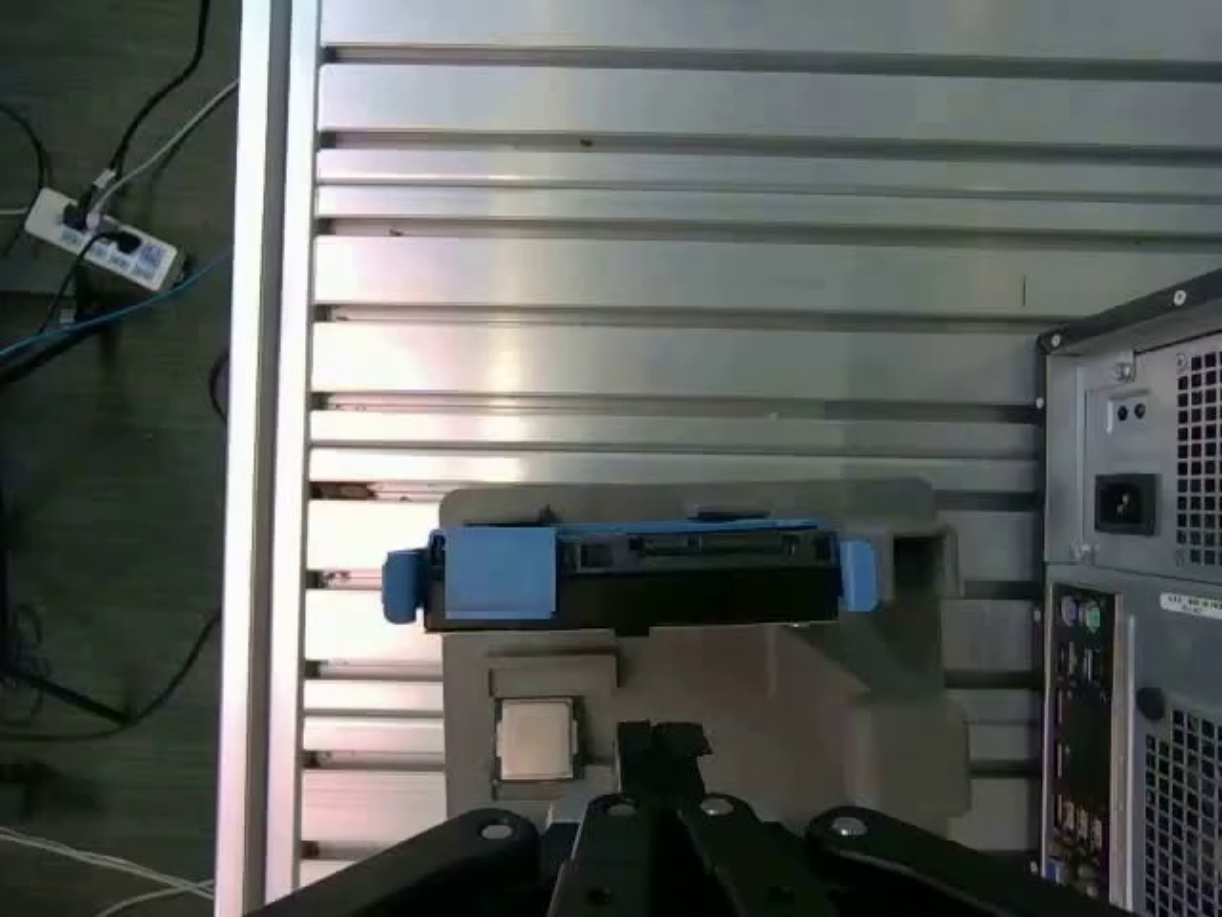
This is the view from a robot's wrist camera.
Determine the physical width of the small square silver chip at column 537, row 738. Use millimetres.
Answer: Around 35 millimetres
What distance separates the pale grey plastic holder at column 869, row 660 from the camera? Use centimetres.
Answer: Around 32.8 centimetres
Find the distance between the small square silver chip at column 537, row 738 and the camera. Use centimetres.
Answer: Around 31.7 centimetres
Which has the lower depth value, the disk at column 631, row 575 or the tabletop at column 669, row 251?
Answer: The disk
